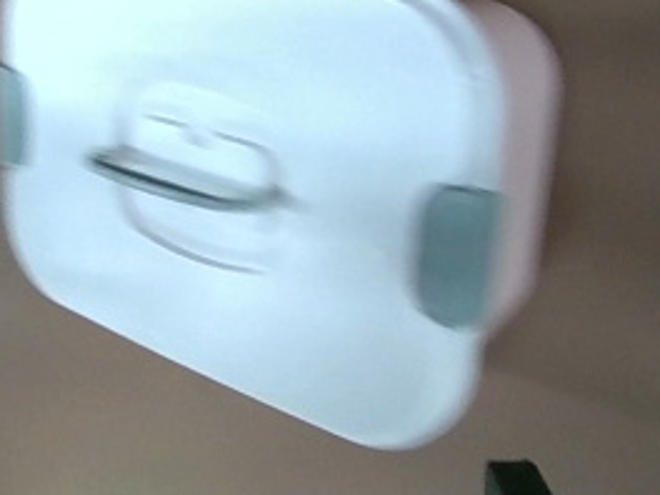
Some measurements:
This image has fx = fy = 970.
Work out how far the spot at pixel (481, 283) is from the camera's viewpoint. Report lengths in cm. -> I'd say 43.5 centimeters.
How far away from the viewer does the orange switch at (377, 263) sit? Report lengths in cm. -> I'd need a view that shows the orange switch, and this one doesn't.
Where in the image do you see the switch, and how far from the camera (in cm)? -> I'd need a view that shows the switch, and this one doesn't.
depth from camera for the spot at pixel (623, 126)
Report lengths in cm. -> 53.7 centimeters.
